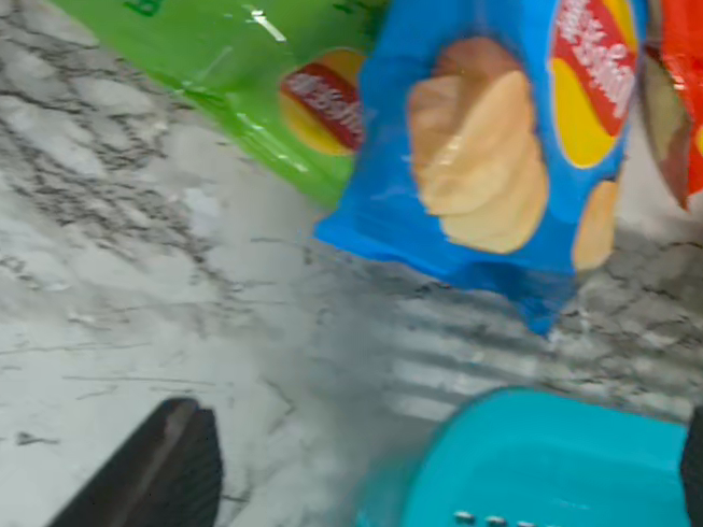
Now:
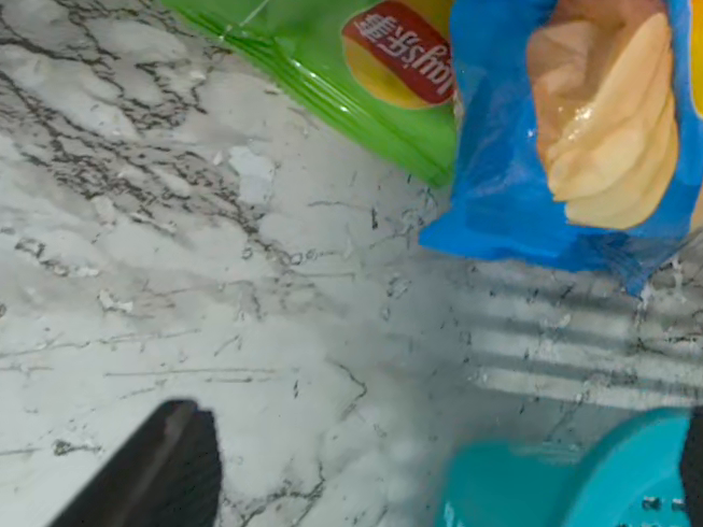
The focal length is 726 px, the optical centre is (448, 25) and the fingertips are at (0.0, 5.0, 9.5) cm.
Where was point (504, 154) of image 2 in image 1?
[386, 172]
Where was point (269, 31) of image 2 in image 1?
[219, 87]
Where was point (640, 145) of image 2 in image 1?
[505, 177]
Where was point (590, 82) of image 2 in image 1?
[457, 121]
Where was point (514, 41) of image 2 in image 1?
[401, 90]
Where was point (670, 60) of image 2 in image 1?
[531, 110]
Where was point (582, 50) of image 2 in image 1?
[453, 96]
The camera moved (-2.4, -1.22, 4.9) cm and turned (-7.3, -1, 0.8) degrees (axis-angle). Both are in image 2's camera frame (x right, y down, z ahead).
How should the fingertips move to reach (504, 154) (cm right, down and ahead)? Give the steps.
Same point in image 1: (386, 172)
Lens distortion: small
Without the rotation = (386, 172) rotated by (7.3, 1, -0.8) degrees = (401, 78)
Shift in x = 401 − 504 = -103 px
Pixels from centre = 401 − 448 = -47 px
Depth = (focal length × move right − pixels from centre × move ahead) / shift = (726 × (-2.4) − (-47) × 4.9) / (-103) = (-1742.4 − (-230.3)) / (-103) = -1512.1 / (-103) = 14.7 cm
Right of the camera ≈ 1.1 cm
Down from the camera ≈ 2.4 cm
Offset = (right, down, depth) − fingertips = (1.1, 2.4, 14.7) − (0.0, 5.0, 9.5) = (1.1, -2.6, 5.2) cm
Between the fingers? no
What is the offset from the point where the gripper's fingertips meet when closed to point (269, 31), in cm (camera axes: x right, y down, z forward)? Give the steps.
Same point in image 1: (219, 87)
Lens distortion: small
Without the rotation = (219, 87) rotated by (7.3, 1, -0.8) degrees = (234, -3)
Shift in x = 234 − 269 = -35 px
Pixels from centre = 234 − 448 = -214 px
Depth = (focal length × move right − pixels from centre × move ahead) / shift = (726 × (-2.4) − (-214) × 4.9) / (-35) = (-1742.4 − (-1048.6)) / (-35) = -693.8 / (-35) = 19.8 cm
Right of the camera = (x − centre x) × depth / focal length = (269 − 448) × 19.8 / 726 = -4.9 cm
Down from the camera = (y − centre y) × depth / focal length = (31 − 25) × 19.8 / 726 = 0.2 cm
Offset = (right, down, depth) − fingertips = (-4.9, 0.2, 19.8) − (0.0, 5.0, 9.5) = (-4.9, -4.8, 10.3) cm
Between the fingers? no
